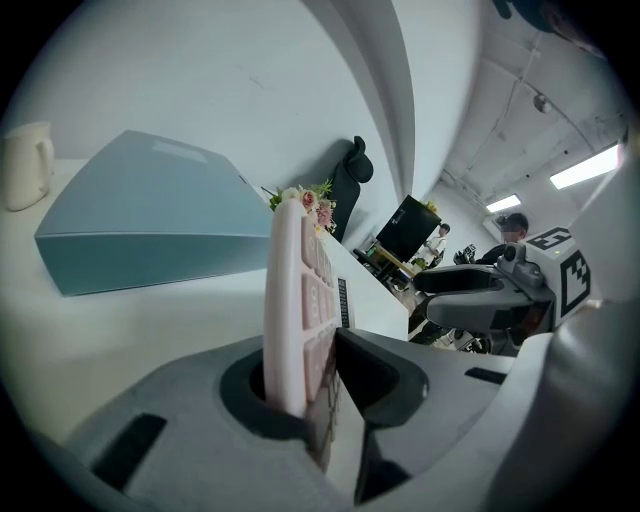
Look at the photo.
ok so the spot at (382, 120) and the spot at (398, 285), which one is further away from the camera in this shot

the spot at (398, 285)

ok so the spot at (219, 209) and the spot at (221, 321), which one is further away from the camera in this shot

the spot at (219, 209)

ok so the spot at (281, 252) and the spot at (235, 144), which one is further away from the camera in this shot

the spot at (235, 144)

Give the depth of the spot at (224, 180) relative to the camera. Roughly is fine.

~20 centimetres

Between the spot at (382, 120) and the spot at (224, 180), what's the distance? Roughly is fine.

~98 centimetres

